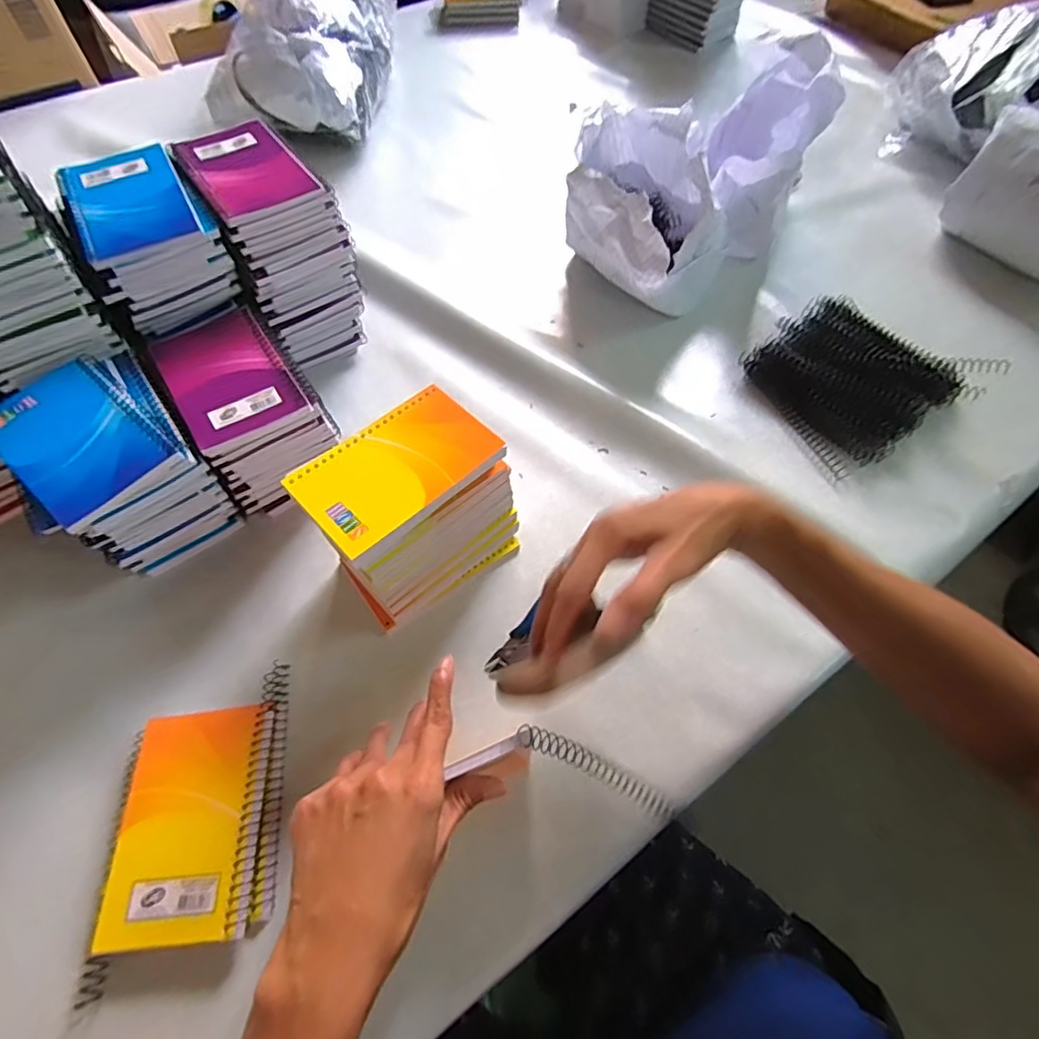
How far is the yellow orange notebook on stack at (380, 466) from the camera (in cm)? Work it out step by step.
Edge pixels: (320, 530), (466, 410)
True size ~ 12.8 cm
Apparent size = sqrt((466 - 320)**2 + (530 - 410)**2) = 189 px
Focal length ~ 560 px
Distance = focal length * true size / apparent size = 560 * 12.8 / 189 = 37.9 cm
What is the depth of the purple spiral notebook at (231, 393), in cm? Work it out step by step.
Edge pixels: (203, 323), (262, 438)
True size ~ 10.0 cm
Apparent size = sqrt((262 - 203)**2 + (438 - 323)**2) = 129 px
Distance = focal length * true size / apparent size = 560 * 10.0 / 129 = 43.4 cm
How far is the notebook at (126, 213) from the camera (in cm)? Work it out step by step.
Edge pixels: (82, 247), (205, 209)
True size ~ 10.1 cm
Apparent size = sqrt((205 - 82)**2 + (247 - 209)**2) = 129 px
Distance = focal length * true size / apparent size = 560 * 10.1 / 129 = 43.8 cm
